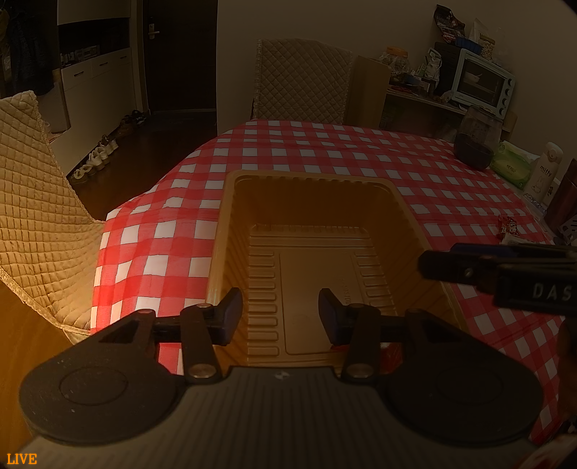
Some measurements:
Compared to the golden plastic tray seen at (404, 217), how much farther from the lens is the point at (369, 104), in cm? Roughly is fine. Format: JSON {"answer_cm": 84}
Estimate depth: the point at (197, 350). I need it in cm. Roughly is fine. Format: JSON {"answer_cm": 7}
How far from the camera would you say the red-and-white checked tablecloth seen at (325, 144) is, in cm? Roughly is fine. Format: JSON {"answer_cm": 55}
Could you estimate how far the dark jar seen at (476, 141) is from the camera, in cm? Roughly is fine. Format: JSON {"answer_cm": 54}
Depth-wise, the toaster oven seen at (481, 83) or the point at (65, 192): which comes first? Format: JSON {"answer": "point at (65, 192)"}
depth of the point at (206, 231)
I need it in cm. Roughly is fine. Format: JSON {"answer_cm": 32}
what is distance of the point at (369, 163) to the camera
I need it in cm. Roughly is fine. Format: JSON {"answer_cm": 51}
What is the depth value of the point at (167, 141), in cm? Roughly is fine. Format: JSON {"answer_cm": 219}
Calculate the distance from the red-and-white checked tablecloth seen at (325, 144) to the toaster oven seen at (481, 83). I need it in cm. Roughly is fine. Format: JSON {"answer_cm": 122}
